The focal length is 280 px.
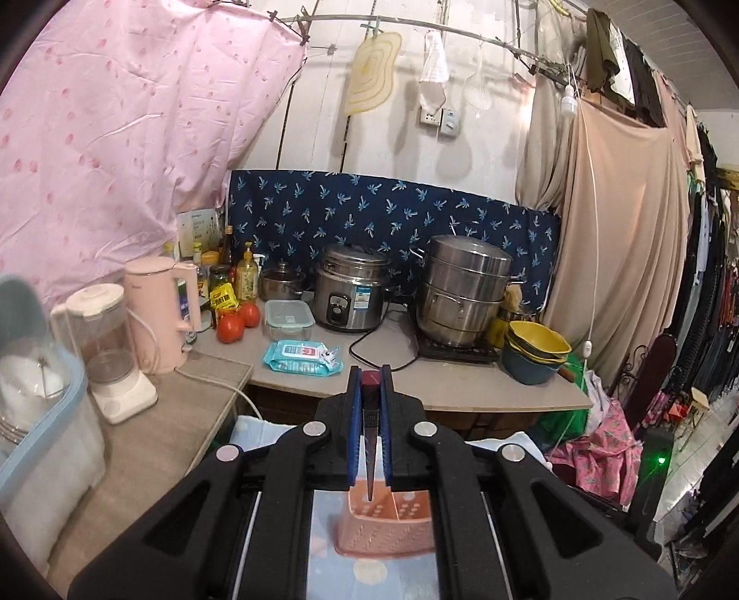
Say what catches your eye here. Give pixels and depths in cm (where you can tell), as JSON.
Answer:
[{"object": "dotted blue cloth", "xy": [333, 573]}, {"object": "dark red chopstick", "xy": [370, 429], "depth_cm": 11.4}]

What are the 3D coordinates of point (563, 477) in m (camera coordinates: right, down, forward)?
(0.726, 0.668, 0.724)

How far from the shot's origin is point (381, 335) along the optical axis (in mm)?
958

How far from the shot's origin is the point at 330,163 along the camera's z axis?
109.9cm

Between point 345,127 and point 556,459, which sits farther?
point 345,127

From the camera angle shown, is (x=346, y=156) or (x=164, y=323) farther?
(x=346, y=156)

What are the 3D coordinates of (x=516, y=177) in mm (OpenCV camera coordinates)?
(685, -570, 1119)

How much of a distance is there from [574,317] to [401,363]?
858mm

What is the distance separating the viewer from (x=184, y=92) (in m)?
0.559

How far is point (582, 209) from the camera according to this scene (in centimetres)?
89.8

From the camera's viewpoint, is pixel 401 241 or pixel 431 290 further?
pixel 401 241

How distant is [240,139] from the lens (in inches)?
35.76

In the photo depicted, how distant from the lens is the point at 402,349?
0.897 m

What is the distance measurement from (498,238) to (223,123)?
116.0 cm

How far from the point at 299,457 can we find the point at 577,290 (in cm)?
131.2

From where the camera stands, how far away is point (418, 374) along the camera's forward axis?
0.769m

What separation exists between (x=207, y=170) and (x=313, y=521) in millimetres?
1063

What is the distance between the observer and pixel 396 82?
972 mm
